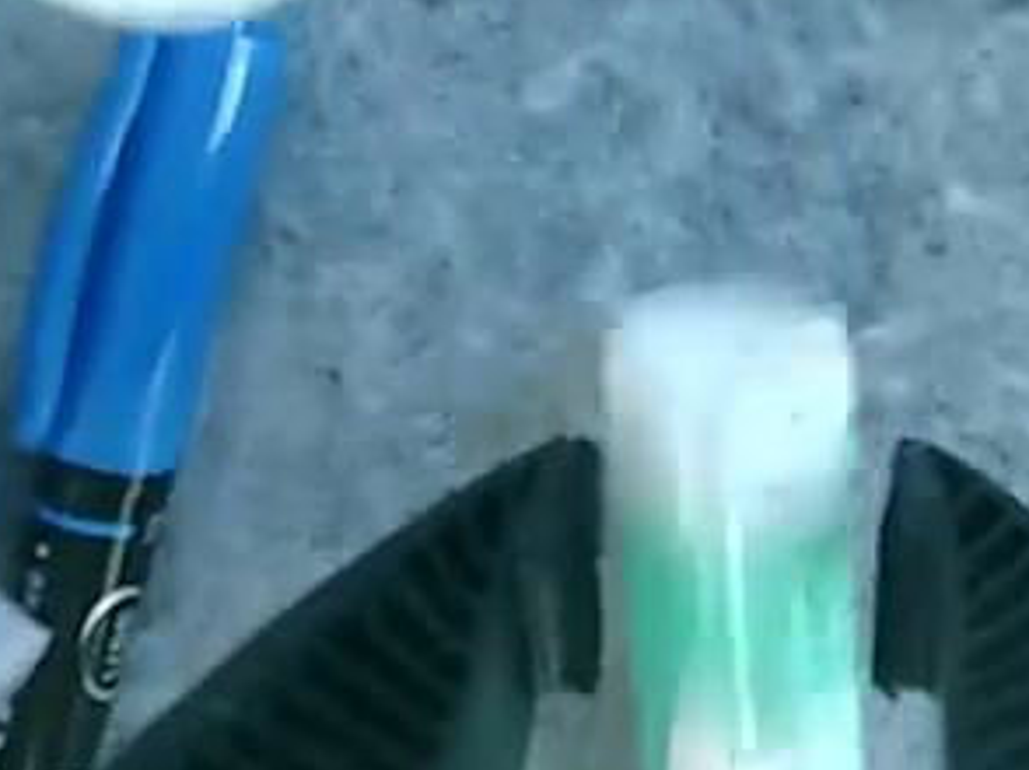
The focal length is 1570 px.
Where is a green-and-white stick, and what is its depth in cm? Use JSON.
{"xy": [736, 680], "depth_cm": 12.3}
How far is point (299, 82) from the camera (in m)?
0.139
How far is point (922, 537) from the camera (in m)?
0.115
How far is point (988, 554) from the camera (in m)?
0.113
